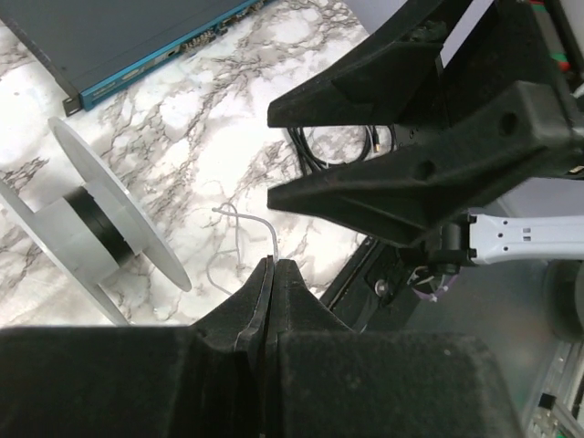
When the surface at column 292, row 188 and the surface at column 65, row 371 are compared by camera distance, the farther is the surface at column 292, row 188.
The surface at column 390, row 84 has a depth from the camera of 7.2 inches.
The additional distance from the camera to the surface at column 152, row 255, beyond the surface at column 475, row 166, is 9.4 inches.
The surface at column 15, row 156 is at a depth of 15.5 inches.
Along the camera's viewing axis, the surface at column 450, row 90 is 6.5 inches out.
From the surface at column 450, row 90 to the surface at column 390, row 84 it is 1.2 inches.
